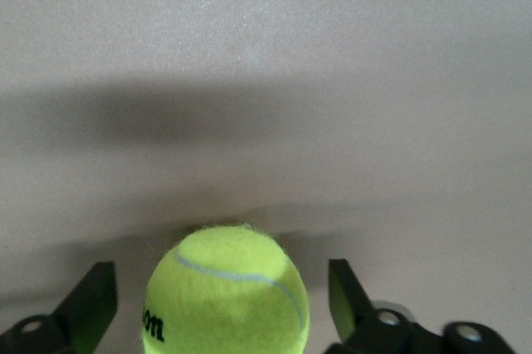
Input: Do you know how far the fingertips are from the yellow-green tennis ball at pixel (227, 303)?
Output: 3.6 cm
